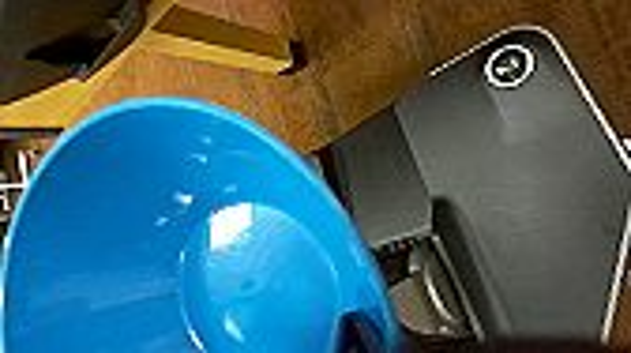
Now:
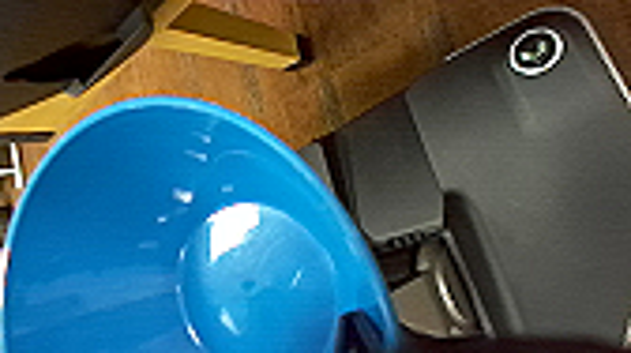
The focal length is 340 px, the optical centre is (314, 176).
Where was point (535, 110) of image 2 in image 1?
[513, 120]
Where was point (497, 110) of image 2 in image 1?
[479, 120]
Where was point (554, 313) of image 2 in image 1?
[538, 312]
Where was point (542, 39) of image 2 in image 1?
[516, 55]
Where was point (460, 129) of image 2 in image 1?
[445, 139]
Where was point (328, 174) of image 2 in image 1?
[325, 181]
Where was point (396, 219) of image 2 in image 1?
[390, 226]
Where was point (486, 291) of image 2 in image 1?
[473, 292]
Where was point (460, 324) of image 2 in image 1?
[449, 324]
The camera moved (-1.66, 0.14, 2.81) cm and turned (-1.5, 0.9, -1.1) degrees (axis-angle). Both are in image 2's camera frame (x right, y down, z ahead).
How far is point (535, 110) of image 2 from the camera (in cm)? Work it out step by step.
Match in image 1: (513, 120)
Lens distortion: small
Without the rotation = (513, 120) rotated by (1.5, -0.9, 1.1) degrees = (508, 115)
Disparity in x = 508 − 535 = -27 px
Pixels from centre = 508 − 314 = 194 px
Depth = (focal length × move right − pixels from centre × move ahead) / disparity = (340 × (-1.66) − 194 × 2.81) / (-27) = (-564.4 − 545.14) / (-27) = -1109.54 / (-27) = 41.1 cm
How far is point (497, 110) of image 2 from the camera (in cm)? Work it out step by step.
Match in image 1: (479, 120)
Lens distortion: small
Without the rotation = (479, 120) rotated by (1.5, -0.9, 1.1) degrees = (474, 114)
Disparity in x = 474 − 497 = -23 px
Pixels from centre = 474 − 314 = 160 px
Depth = (focal length × move right − pixels from centre × move ahead) / disparity = (340 × (-1.66) − 160 × 2.81) / (-23) = (-564.4 − 449.6) / (-23) = -1014 / (-23) = 44.1 cm
